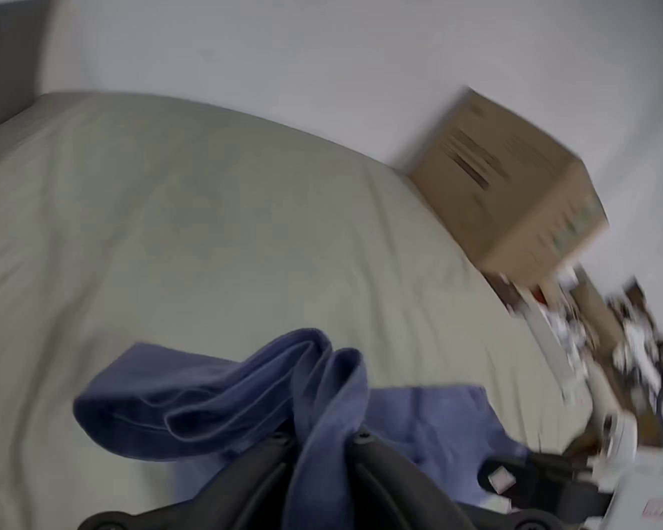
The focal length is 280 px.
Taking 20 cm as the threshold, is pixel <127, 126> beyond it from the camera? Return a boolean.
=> True
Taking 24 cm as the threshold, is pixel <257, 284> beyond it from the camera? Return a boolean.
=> True
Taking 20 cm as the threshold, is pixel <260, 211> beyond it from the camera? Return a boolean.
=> True
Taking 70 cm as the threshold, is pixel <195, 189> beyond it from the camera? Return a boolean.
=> False
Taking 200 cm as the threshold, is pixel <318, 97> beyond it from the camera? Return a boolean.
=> False
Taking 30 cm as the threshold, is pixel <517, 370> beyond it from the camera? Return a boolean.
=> True
